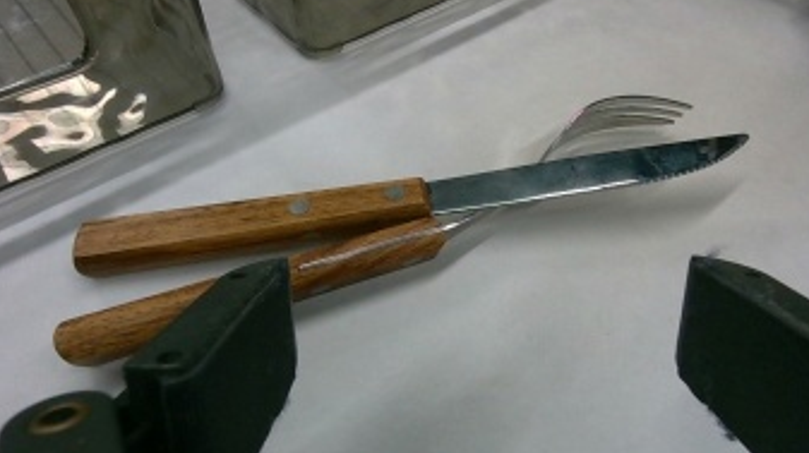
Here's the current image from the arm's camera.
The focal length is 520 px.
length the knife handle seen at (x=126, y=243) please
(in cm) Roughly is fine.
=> Best guess, 10 centimeters.
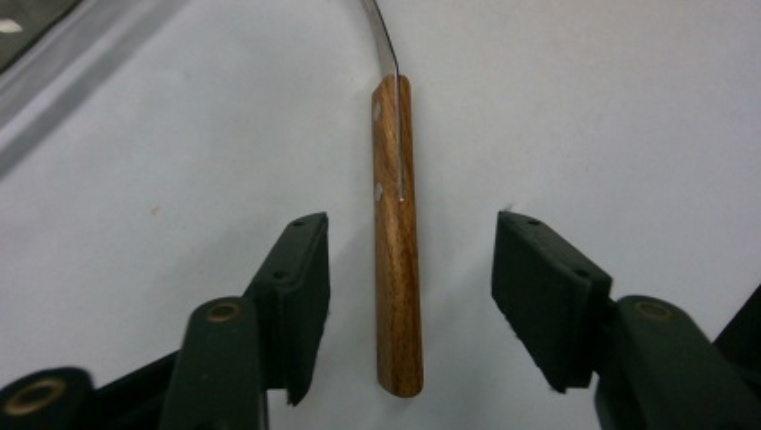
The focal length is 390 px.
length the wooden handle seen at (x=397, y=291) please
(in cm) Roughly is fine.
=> Best guess, 10 centimeters.
